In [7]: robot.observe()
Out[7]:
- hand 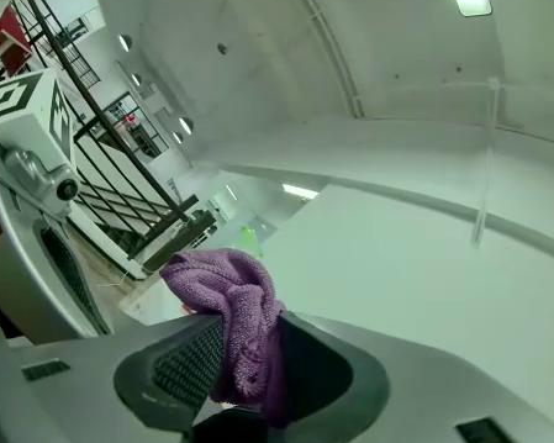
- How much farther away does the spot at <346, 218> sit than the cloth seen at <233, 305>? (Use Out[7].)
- About 999 mm
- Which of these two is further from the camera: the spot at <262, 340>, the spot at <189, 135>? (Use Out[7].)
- The spot at <189, 135>
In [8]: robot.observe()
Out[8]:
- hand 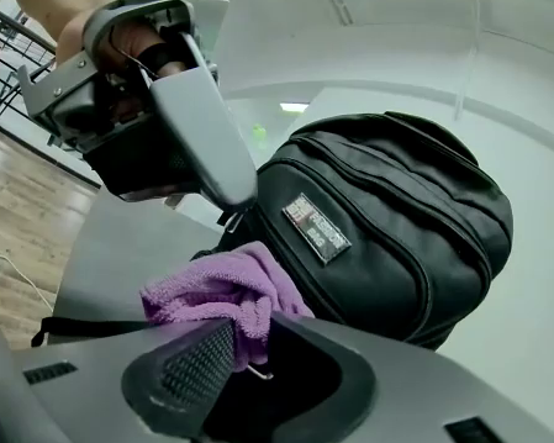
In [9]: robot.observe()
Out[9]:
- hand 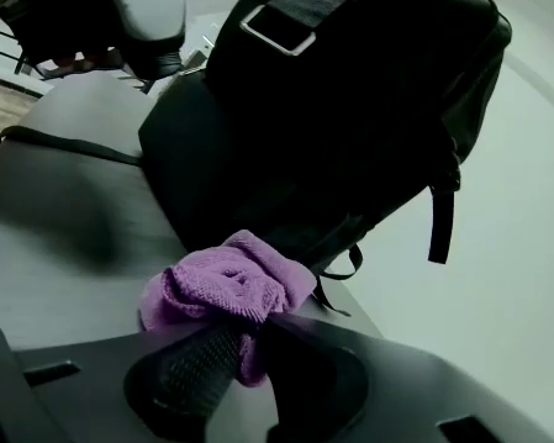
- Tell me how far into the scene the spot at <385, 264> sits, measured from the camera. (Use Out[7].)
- About 773 mm
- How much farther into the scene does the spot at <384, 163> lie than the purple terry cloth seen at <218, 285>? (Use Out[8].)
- About 82 mm
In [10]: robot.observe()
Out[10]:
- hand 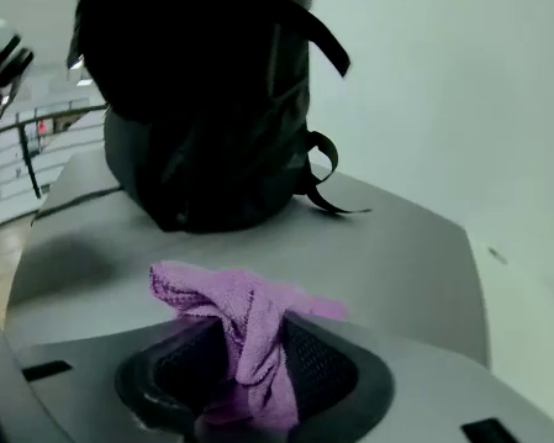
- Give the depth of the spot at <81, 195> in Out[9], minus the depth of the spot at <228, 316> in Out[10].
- 34 mm
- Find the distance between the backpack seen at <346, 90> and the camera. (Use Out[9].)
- About 117 mm
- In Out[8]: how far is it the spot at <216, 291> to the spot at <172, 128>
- About 90 mm
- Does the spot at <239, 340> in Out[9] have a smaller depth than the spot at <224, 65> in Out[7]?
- Yep
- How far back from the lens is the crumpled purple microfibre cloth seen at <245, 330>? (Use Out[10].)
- About 82 mm
